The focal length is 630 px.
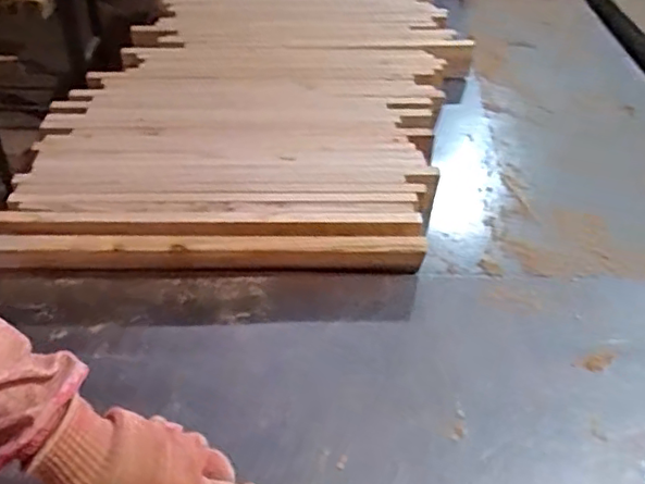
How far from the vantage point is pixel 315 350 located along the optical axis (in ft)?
2.13

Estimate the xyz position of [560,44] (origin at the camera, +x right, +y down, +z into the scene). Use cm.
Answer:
(45.7, -38.2, 125.6)

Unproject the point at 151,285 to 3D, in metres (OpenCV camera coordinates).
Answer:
(-0.192, 0.049, 0.700)

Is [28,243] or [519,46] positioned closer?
[28,243]

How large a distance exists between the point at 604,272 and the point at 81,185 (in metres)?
0.64

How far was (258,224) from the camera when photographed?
715 mm

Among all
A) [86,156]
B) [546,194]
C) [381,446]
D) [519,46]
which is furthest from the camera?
[519,46]

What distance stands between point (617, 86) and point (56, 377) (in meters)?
1.06

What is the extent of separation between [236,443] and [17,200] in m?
0.40

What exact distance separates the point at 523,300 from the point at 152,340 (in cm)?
40.9

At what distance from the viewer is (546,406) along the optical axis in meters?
0.62

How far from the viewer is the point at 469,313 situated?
27.50 inches

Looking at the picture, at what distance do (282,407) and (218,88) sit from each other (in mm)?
588

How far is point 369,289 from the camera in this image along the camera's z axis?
71.2 cm

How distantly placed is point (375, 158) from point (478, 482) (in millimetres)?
423

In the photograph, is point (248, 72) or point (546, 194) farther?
point (248, 72)

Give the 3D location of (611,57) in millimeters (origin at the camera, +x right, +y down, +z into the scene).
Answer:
(532, -341, 1210)

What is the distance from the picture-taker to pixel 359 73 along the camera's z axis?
1027 mm

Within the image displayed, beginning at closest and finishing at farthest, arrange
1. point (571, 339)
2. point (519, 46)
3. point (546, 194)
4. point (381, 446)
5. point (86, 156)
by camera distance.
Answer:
point (381, 446)
point (571, 339)
point (86, 156)
point (546, 194)
point (519, 46)

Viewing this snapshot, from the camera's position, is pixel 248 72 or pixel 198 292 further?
pixel 248 72

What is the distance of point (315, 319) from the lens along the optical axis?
0.68m

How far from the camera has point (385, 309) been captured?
69.1 cm

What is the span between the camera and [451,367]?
643mm
